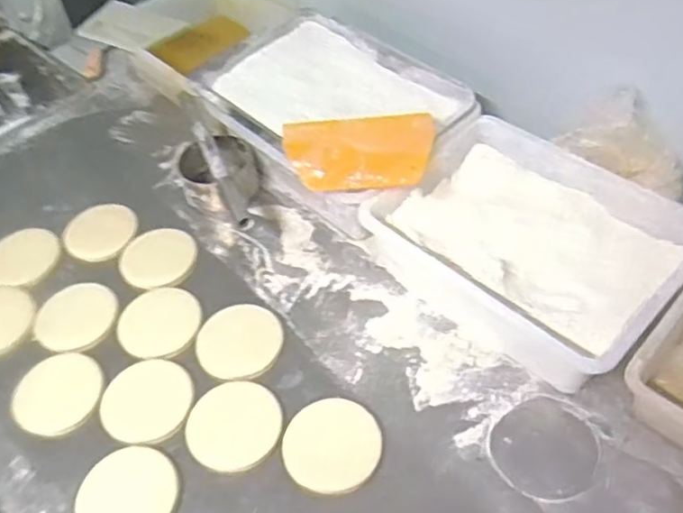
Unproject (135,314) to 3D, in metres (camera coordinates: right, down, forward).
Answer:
(-0.264, 0.074, 0.798)

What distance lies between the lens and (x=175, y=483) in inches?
25.45

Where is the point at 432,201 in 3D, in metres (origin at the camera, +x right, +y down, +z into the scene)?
(0.119, -0.072, 0.822)

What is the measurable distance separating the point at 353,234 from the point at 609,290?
328 mm

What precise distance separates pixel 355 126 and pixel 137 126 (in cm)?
49.6

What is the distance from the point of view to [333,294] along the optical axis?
2.652ft

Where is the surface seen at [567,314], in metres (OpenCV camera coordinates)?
(0.251, 0.064, 0.700)

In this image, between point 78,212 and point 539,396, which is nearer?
point 539,396

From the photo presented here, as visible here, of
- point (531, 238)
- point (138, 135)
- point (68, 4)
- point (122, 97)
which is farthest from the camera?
point (68, 4)

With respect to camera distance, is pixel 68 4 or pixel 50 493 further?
pixel 68 4

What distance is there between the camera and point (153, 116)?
114.8 cm

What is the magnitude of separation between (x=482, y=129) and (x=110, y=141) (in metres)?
0.628

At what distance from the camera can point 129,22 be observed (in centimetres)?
114.5

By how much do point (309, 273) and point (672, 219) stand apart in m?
0.441

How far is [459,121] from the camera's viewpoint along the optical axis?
2.754 feet

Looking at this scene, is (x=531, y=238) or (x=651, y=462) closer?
(x=651, y=462)

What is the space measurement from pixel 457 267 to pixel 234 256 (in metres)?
0.310

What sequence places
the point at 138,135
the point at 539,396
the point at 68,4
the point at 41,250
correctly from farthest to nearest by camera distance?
the point at 68,4
the point at 138,135
the point at 41,250
the point at 539,396

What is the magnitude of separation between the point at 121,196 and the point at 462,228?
1.730 ft

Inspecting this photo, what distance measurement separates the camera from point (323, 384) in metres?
0.717

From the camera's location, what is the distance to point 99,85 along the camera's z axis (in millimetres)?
1239

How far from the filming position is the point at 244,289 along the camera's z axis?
2.698 ft

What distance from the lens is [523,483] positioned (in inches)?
24.78
